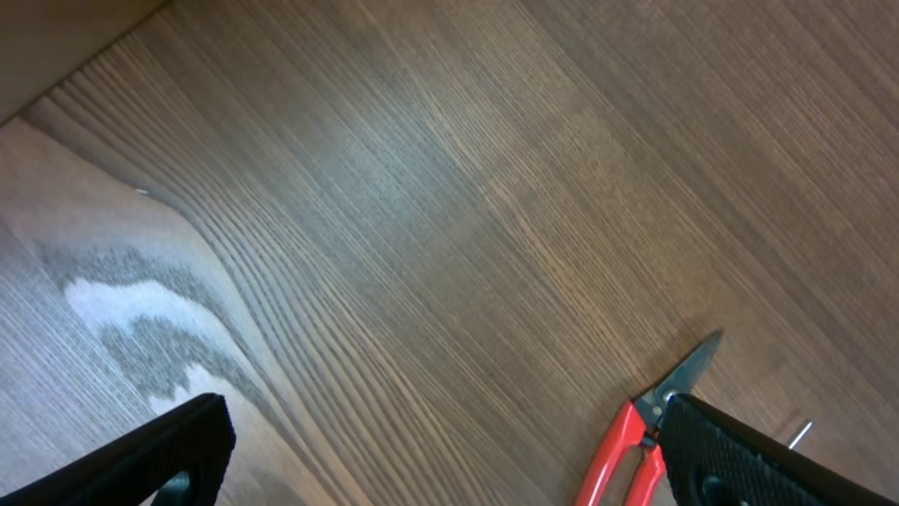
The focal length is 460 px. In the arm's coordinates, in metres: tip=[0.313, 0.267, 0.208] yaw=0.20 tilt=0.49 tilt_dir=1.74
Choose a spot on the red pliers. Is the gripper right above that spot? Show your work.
Red pliers: pixel (632, 433)
Spot straight below the gripper: (441, 314)
Error right in the image ≈ 0.129 m
Error up in the image ≈ -0.077 m
Image right, in the arm's axes = (cos(yaw), sin(yaw)) = (cos(0.20), sin(0.20)) = (0.980, 0.199)
Image up, in the arm's axes = (-sin(yaw), cos(yaw)) = (-0.199, 0.980)
Move = error right × image right + error up × image up = 0.129 × (0.980, 0.199) + (-0.077) × (-0.199, 0.980) = (0.142, -0.050) m
Goal = tip + move = (0.313, 0.267) + (0.142, -0.050) = (0.455, 0.217) m
Distance to move = √(0.142² + (-0.050)²) = 0.151 m
Lined up (within 0.02 m)? 0.151 ≥ 0.02, so no
